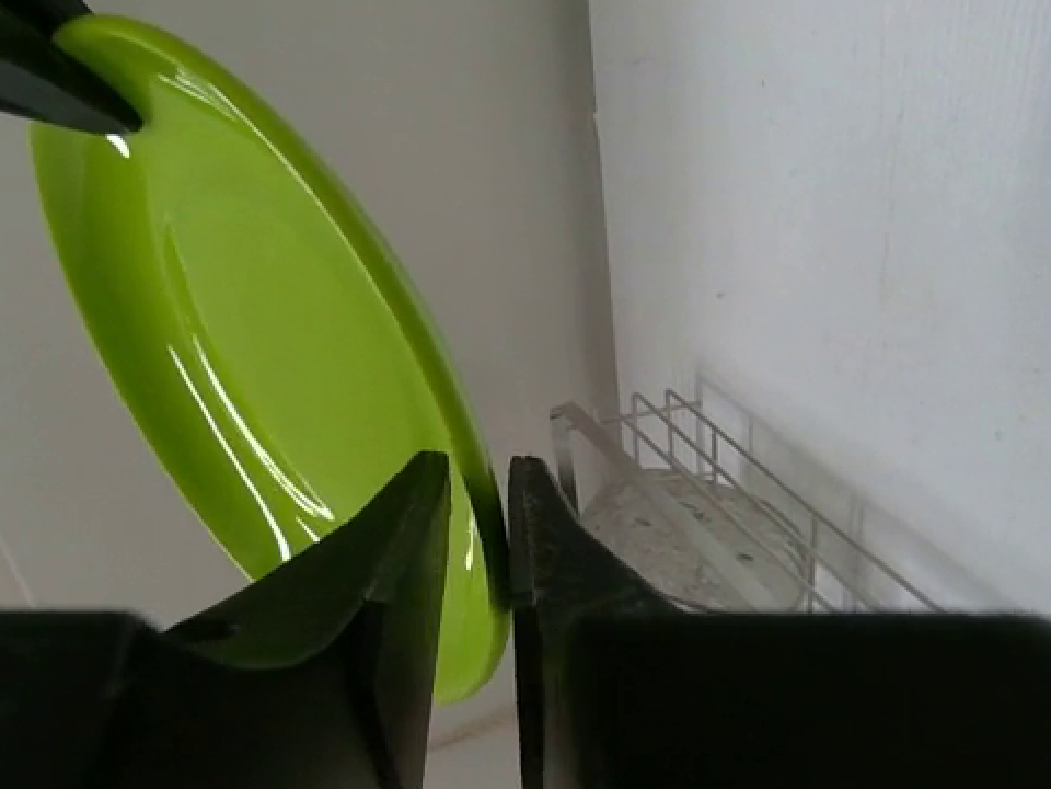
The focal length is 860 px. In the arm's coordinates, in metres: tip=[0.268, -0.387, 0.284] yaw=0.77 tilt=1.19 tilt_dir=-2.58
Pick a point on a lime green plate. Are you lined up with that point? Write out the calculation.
Lime green plate: pixel (272, 351)
Where the gripper would land if lowered straight down: right of the picture
Offset right in the picture ≈ -0.073 m
Offset up in the picture ≈ -0.019 m
Picture right, in the arm's axes = (cos(yaw), sin(yaw)) = (cos(0.77), sin(0.77)) = (0.718, 0.696)
Picture up, in the arm's axes = (-sin(yaw), cos(yaw)) = (-0.696, 0.718)
Move = offset right × picture right + offset up × picture up = -0.073 × (0.718, 0.696) + (-0.019) × (-0.696, 0.718) = (-0.039, -0.064) m
New position = tip + move = (0.268, -0.387) + (-0.039, -0.064) = (0.229, -0.451) m
Length of the move = √((-0.039)² + (-0.064)²) = 0.075 m
Lined up (within 0.02 m)? 0.075 ≥ 0.02, so no
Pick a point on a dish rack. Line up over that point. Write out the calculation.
Dish rack: pixel (730, 522)
Where the gripper would land if lowered straight down: right of the picture
Offset right in the picture ≈ -0.184 m
Offset up in the picture ≈ -0.313 m
Picture right, in the arm's axes = (cos(yaw), sin(yaw)) = (cos(0.77), sin(0.77)) = (0.718, 0.696)
Picture up, in the arm's axes = (-sin(yaw), cos(yaw)) = (-0.696, 0.718)
Move = offset right × picture right + offset up × picture up = -0.184 × (0.718, 0.696) + (-0.313) × (-0.696, 0.718) = (0.086, -0.353) m
New position = tip + move = (0.268, -0.387) + (0.086, -0.353) = (0.354, -0.740) m
Length of the move = √(0.086² + (-0.353)²) = 0.363 m
Lined up already (within 0.02 m)? 0.363 ≥ 0.02, so no
